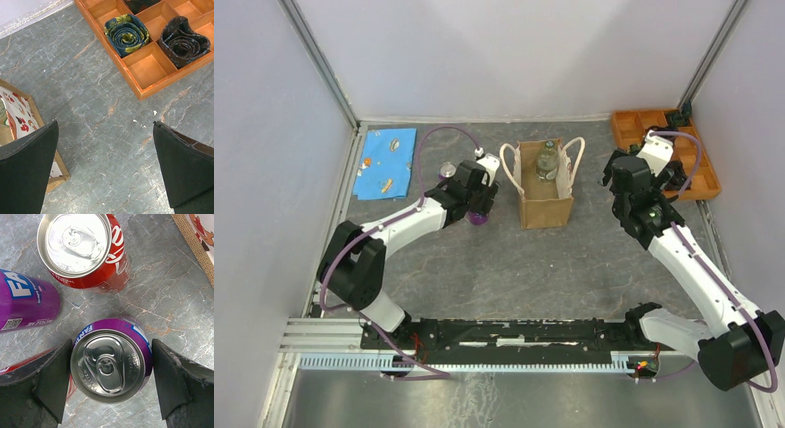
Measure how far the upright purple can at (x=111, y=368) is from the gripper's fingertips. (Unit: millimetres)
34
